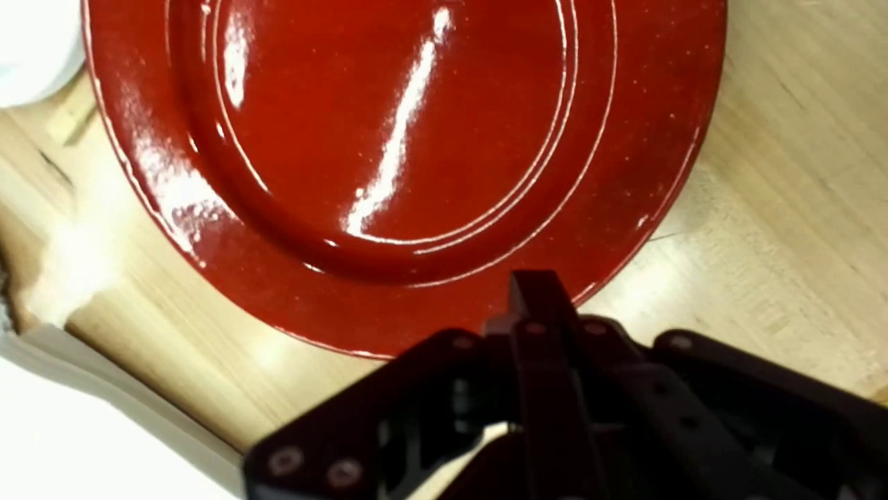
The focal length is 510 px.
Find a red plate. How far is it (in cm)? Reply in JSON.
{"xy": [383, 150], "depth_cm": 22.8}
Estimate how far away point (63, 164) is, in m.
0.287
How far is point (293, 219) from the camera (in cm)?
24.8
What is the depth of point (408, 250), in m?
0.239
